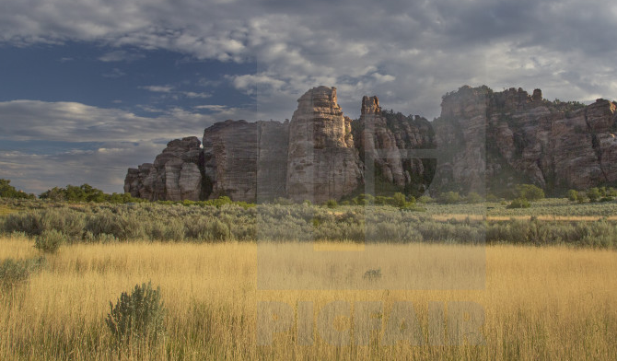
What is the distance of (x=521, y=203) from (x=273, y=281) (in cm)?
4858

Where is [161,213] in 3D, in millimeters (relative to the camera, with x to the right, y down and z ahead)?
(-7016, 1564, 24068)

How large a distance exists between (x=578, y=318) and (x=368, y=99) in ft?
19.3

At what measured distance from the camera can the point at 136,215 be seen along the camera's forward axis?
2113 cm

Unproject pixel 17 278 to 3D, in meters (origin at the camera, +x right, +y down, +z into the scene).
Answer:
(-4.32, 1.46, 7.77)

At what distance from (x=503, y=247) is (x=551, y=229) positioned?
383cm

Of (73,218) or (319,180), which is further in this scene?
(73,218)

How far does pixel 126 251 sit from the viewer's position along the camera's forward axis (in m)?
11.7

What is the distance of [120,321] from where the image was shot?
5.22m

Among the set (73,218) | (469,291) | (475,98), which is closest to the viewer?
(469,291)

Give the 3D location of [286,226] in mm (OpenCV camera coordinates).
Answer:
(-652, 1561, 16341)

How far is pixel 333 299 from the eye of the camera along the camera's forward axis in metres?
6.50

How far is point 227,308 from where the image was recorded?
611 cm

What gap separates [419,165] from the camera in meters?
12.2

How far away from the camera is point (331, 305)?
6.23m

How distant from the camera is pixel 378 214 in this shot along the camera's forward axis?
21202mm

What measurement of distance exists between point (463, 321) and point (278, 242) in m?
9.74

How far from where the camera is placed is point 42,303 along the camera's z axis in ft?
20.7

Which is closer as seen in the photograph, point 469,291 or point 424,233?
point 469,291

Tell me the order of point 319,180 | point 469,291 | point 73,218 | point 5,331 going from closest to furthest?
point 5,331, point 469,291, point 319,180, point 73,218

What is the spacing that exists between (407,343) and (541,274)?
17.9 feet

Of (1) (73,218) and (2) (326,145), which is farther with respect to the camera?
(1) (73,218)

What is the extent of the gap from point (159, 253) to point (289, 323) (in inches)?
269
